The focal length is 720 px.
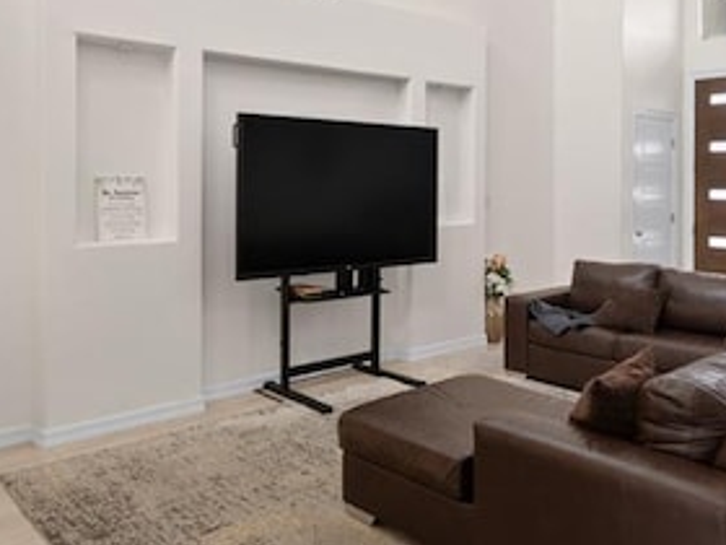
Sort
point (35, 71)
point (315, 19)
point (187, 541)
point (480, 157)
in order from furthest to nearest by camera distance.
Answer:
point (480, 157)
point (315, 19)
point (35, 71)
point (187, 541)

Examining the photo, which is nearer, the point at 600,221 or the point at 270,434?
the point at 270,434

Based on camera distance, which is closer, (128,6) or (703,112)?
(128,6)

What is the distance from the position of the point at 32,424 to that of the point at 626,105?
5448 mm

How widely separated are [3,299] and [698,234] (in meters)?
6.34

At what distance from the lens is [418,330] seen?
5938 mm

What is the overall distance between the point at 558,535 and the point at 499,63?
4892 mm

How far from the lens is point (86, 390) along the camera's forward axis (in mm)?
4166

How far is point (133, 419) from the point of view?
14.2ft

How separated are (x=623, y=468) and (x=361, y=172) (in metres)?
3.05

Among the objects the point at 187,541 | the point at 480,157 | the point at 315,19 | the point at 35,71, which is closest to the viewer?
the point at 187,541

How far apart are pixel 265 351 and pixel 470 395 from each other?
205 centimetres

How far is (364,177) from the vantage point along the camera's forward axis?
492cm

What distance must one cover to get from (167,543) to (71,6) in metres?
2.75

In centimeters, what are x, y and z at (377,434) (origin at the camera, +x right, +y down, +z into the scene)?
(6, 63, 304)

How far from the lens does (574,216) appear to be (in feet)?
23.0

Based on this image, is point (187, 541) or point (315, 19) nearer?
point (187, 541)

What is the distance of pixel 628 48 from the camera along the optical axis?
21.4ft

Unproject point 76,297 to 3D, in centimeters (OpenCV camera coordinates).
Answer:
(-159, 11, 407)

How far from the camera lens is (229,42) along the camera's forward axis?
4436 millimetres

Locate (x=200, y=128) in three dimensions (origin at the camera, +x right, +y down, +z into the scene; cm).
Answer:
(-101, -91, 444)

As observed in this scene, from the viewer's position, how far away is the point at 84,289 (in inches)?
161

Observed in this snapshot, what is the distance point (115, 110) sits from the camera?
4193 mm
